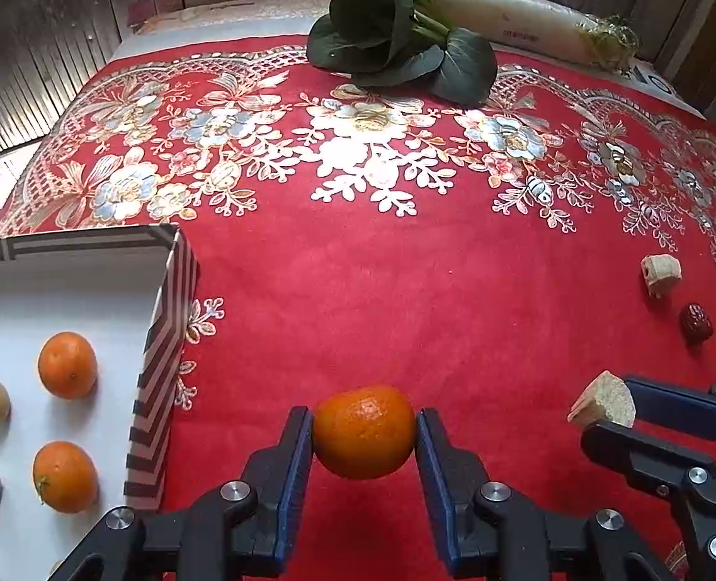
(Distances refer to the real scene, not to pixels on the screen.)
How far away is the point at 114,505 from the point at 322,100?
28.7cm

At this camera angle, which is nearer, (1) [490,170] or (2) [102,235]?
(2) [102,235]

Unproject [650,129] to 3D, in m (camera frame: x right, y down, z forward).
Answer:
(0.314, -0.185, 0.307)

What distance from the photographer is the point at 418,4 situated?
0.297m

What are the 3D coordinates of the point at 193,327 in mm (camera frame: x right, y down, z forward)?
(-80, 17, 177)

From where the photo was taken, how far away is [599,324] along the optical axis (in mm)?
190

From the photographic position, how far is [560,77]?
32.8 cm

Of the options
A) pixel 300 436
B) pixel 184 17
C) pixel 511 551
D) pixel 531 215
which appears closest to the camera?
pixel 511 551

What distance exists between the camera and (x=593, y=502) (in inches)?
5.58

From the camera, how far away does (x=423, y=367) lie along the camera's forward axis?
0.173 m

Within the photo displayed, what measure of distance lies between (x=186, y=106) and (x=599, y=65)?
0.449 meters

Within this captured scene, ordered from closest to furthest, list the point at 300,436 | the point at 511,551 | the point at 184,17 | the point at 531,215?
the point at 511,551 < the point at 300,436 < the point at 531,215 < the point at 184,17

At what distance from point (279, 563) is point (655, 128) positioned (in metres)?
0.491

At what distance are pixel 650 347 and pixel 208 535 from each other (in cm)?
24.2

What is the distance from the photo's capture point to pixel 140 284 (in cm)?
18.1

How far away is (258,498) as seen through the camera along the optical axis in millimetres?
75

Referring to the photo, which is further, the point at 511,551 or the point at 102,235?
the point at 102,235

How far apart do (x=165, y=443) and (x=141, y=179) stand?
173 millimetres

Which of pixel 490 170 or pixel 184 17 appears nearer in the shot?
pixel 490 170

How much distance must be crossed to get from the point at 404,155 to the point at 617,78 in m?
0.358

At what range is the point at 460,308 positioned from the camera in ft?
0.620

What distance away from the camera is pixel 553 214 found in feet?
0.744

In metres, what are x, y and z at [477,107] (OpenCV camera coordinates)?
(0.093, -0.147, 0.274)
